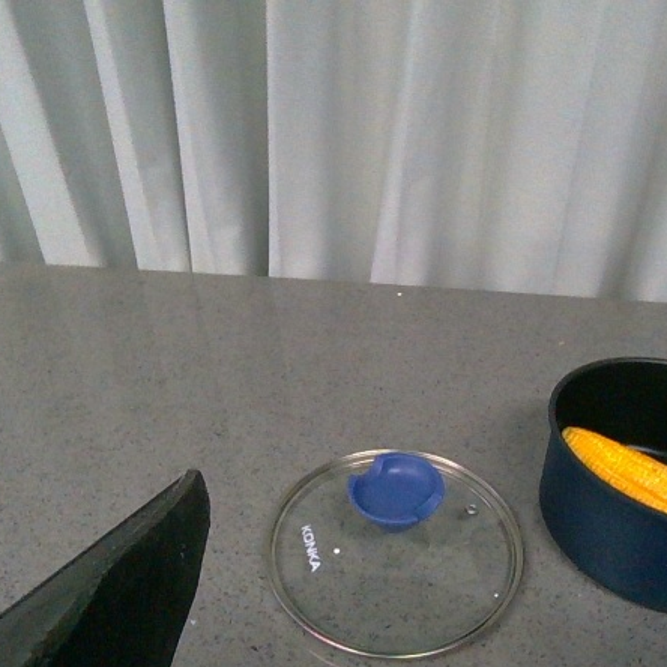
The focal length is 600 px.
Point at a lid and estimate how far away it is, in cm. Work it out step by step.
Position in the image: (386, 577)
Edges: (269, 554), (522, 554)
Size in the image = 522 − 269 = 253 px
Real size ≈ 16.5 cm
Depth = focal length × real size ÷ size in the image = 600 × 16.5 ÷ 253 = 39.1 cm
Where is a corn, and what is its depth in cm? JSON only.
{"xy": [627, 469], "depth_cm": 37.2}
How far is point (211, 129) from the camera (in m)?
0.65
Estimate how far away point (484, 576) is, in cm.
38.0
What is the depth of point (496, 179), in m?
0.68
